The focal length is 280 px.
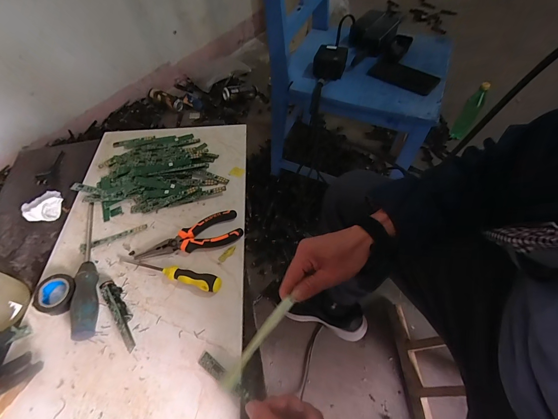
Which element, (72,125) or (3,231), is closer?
(3,231)

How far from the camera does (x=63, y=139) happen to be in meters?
1.062

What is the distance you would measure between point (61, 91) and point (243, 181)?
945 mm

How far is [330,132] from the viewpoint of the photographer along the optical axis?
3.495 ft

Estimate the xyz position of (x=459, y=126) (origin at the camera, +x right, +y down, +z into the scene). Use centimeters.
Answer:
(61.3, -28.2, 95.0)

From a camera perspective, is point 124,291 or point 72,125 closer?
point 124,291

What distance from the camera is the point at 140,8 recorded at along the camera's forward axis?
41.70 inches

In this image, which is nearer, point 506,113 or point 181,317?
point 181,317

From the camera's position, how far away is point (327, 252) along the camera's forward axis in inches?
13.23

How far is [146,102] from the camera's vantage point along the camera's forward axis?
47.16 inches

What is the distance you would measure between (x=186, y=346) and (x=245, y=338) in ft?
0.238

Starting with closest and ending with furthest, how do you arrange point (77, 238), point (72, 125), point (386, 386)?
1. point (77, 238)
2. point (386, 386)
3. point (72, 125)

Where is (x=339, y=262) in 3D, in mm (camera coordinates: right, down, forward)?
(72, 62, 330)

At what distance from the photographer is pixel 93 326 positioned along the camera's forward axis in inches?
13.58

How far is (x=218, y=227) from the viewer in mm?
444

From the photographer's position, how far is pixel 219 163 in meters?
0.531

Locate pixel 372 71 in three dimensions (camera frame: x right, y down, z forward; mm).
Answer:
(218, -321, 655)

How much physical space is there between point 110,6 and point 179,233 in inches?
41.74

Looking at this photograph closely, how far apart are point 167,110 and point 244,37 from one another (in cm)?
49.9

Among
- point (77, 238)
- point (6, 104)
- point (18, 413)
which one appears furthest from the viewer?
point (6, 104)

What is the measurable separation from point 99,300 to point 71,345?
0.058 m

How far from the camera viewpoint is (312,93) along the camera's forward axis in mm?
647

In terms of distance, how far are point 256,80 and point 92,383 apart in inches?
48.06
